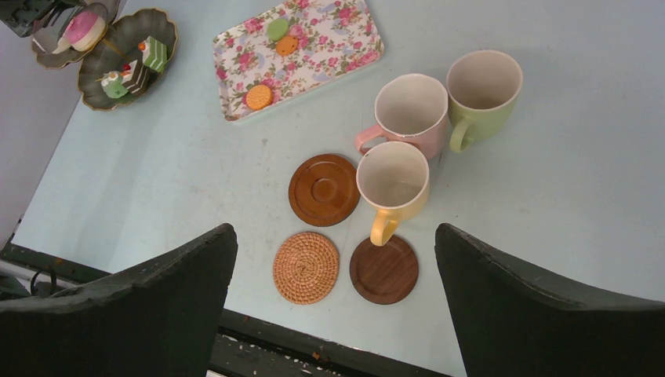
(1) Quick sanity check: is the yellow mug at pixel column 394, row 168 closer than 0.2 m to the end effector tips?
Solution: no
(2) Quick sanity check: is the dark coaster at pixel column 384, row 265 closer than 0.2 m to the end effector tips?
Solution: no
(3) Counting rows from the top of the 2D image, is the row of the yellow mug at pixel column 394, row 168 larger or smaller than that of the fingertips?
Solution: smaller
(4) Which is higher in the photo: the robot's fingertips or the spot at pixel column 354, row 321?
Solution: the robot's fingertips
